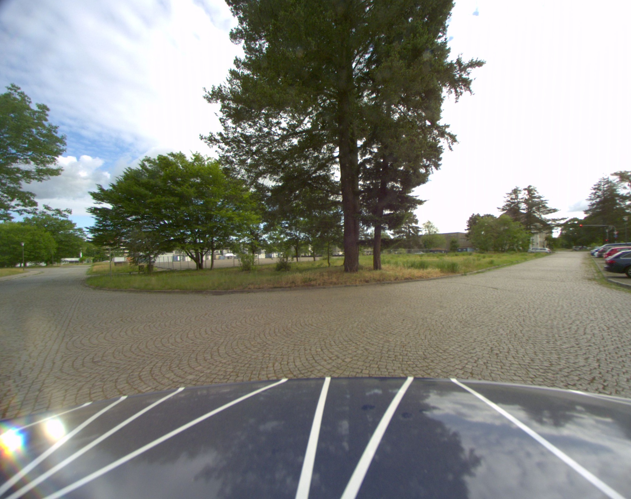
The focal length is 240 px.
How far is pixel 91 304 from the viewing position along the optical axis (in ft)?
33.3

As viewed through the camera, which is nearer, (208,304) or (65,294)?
(208,304)

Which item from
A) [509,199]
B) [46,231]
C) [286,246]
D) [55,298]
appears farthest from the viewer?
[46,231]

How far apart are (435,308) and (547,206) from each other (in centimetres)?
9004

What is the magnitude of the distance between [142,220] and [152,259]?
389 centimetres

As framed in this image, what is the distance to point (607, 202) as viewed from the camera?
2918 inches

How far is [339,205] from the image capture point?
18.7 meters

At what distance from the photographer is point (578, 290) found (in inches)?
365

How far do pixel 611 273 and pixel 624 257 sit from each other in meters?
0.95

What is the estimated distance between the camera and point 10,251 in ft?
238

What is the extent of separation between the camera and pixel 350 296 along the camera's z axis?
980 cm

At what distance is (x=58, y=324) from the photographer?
23.0 feet

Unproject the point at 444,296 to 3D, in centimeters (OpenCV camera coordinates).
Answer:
(486, 176, 884)

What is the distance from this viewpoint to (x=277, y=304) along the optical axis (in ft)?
28.5

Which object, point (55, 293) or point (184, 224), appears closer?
point (55, 293)

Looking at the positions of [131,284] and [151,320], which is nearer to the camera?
[151,320]

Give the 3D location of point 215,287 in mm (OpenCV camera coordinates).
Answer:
(-5033, 1934, 12658)

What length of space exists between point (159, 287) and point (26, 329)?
6.77 m

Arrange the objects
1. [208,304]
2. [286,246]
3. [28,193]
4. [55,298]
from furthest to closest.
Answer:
1. [286,246]
2. [28,193]
3. [55,298]
4. [208,304]

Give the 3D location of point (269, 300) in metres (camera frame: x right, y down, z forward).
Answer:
(-1.76, 1.98, 9.59)

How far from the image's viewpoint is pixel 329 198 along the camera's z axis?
65.1ft

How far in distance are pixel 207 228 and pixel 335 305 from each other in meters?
18.2

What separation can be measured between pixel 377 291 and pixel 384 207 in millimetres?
5517
